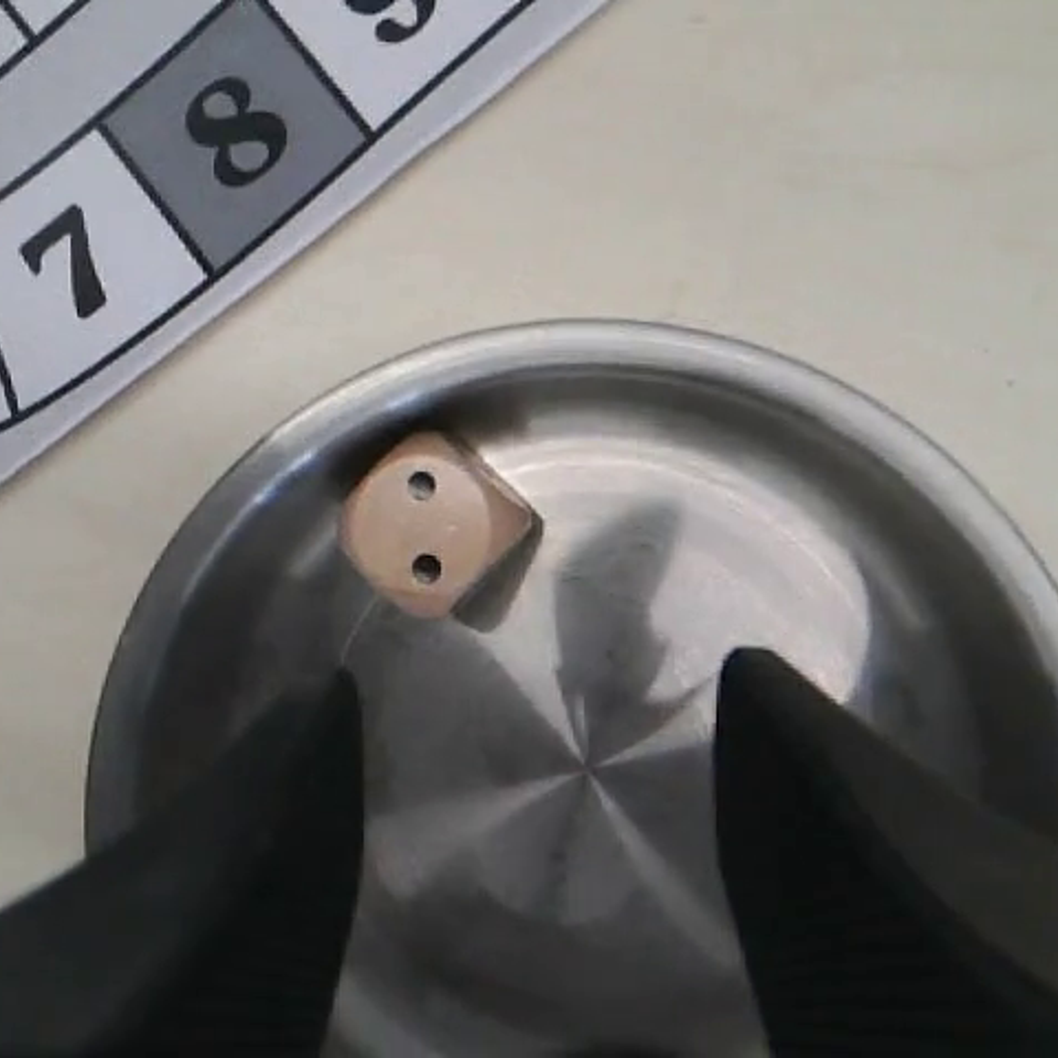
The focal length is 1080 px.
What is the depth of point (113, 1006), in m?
0.062
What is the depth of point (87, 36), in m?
0.243
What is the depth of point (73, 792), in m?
0.240
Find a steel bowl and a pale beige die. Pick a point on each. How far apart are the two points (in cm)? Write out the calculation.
Steel bowl: at (728, 501), depth ≈ 22.3 cm
Pale beige die: at (430, 523), depth ≈ 20.3 cm
Gap in the image plane ≈ 6.0 cm
Depth gap = 22.3 − 20.3 = 2.0 cm
Distance = √(gap in the image plane² + depth gap²) = √(6.0² + 2.0²) = 6.3 cm
